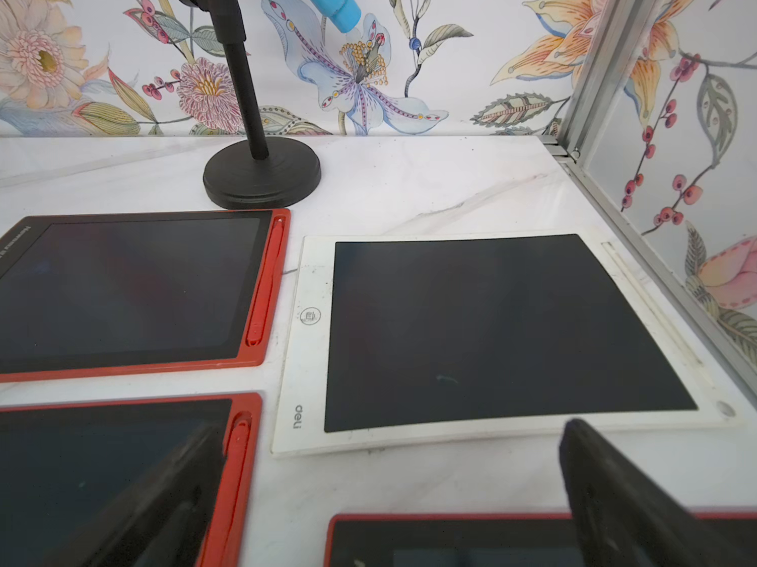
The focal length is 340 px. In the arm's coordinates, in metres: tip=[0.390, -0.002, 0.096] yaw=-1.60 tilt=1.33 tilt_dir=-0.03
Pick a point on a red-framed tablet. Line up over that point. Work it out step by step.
Red-framed tablet: at (490, 543)
Where the gripper would land: (383, 531)
Error right in the image ≈ 0.046 m
Error up in the image ≈ -0.003 m
Image right, in the arm's axes = (cos(yaw), sin(yaw)) = (cos(-1.60), sin(-1.60)) = (-0.029, -1.000)
Image up, in the arm's axes = (-sin(yaw), cos(yaw)) = (1.000, -0.029)
Move = error right × image right + error up × image up = 0.046 × (-0.029, -1.000) + (-0.003) × (1.000, -0.029) = (-0.004, -0.046) m
Target = tip + move = (0.390, -0.002) + (-0.004, -0.046) = (0.386, -0.048) m
Distance to move = √((-0.004)² + (-0.046)²) = 0.046 m
Lined up before the move (within 0.02 m)? 0.046 ≥ 0.02, so no
